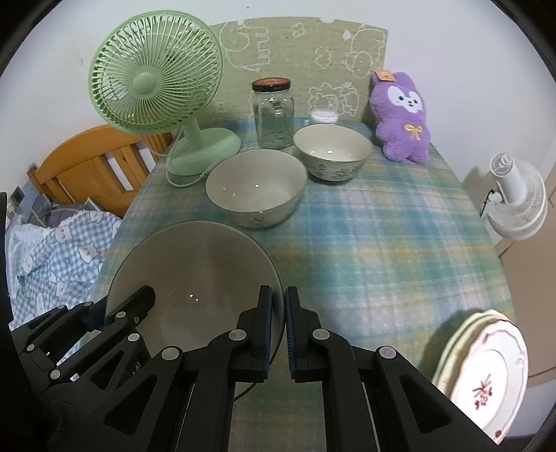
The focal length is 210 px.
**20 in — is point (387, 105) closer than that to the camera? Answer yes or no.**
Yes.

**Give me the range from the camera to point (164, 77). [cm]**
19.5 cm from the camera.

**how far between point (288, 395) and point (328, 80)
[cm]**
About 57.6 cm.

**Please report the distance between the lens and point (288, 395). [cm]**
Around 17.5 cm.

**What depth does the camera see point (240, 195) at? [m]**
It's roughly 0.296 m from the lens.

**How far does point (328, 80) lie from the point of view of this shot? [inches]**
15.2 in.

